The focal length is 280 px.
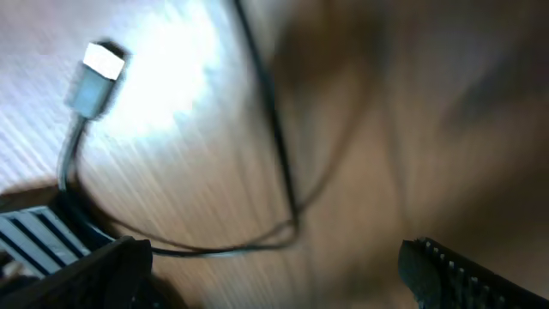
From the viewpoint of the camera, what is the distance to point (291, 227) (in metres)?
0.186

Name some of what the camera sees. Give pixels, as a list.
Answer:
- black cable (281, 154)

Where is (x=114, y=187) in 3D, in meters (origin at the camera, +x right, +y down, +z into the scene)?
(-0.102, 0.021, 0.175)

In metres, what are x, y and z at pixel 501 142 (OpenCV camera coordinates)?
(0.116, -0.006, 0.142)

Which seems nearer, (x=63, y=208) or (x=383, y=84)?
(x=383, y=84)

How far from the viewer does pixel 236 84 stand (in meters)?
0.133

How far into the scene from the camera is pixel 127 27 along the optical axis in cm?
12.1

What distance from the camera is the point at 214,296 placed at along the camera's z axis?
0.791 ft

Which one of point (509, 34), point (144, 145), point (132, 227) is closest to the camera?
point (509, 34)

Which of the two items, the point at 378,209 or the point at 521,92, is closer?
the point at 521,92

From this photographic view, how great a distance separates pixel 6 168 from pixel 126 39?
0.417 feet

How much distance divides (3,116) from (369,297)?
0.275 metres

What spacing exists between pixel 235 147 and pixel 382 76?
82 mm

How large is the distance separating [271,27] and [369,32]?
0.041 m

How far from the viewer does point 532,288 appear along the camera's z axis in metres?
0.209

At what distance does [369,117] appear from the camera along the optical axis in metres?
0.139

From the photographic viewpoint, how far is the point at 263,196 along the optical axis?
17.2 centimetres

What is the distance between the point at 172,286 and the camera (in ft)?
0.774
